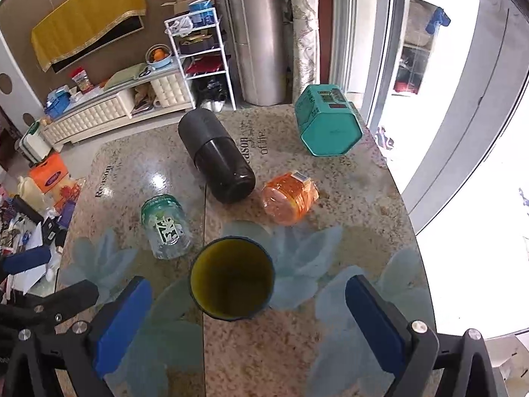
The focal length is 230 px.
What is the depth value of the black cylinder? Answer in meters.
0.318 m.
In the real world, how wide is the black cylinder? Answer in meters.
0.068 m.
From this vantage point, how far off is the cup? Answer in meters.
0.285 m.
